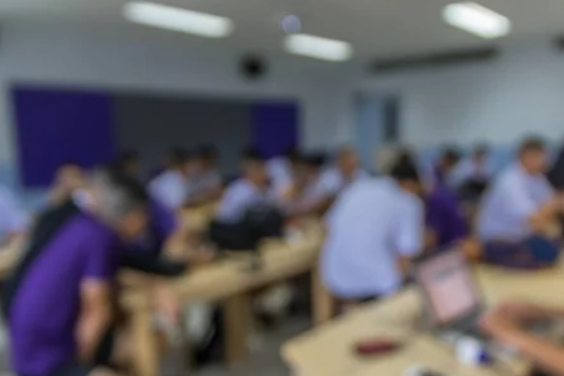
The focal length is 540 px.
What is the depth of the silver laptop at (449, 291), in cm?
198.3
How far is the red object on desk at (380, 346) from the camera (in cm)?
172.7
